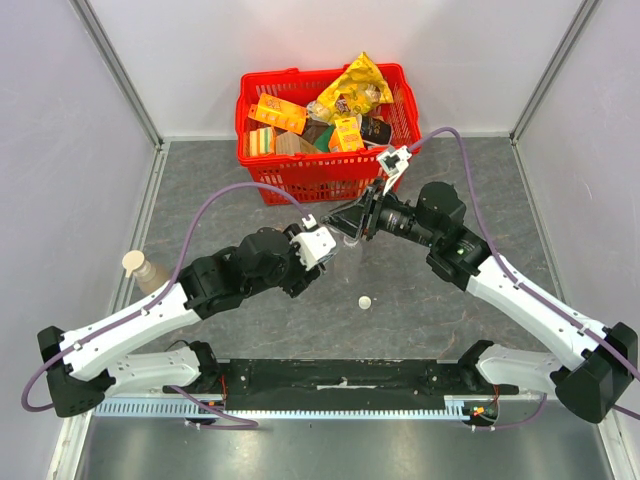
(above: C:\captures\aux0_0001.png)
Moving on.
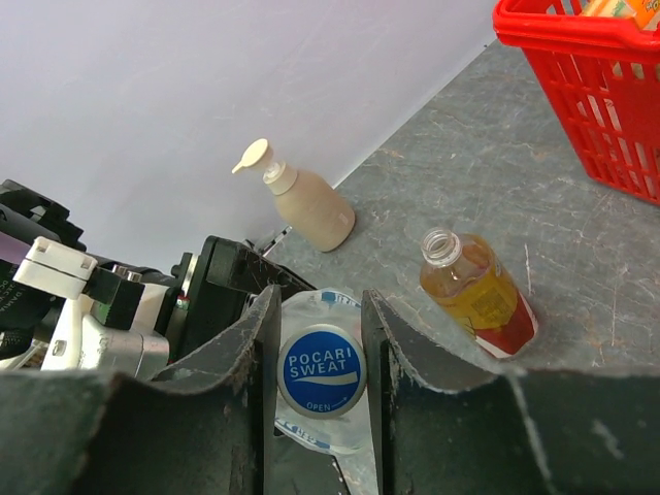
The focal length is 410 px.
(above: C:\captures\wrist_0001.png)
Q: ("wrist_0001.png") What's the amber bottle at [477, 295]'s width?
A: 6.0cm
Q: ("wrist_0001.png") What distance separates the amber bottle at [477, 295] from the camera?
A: 33.7cm
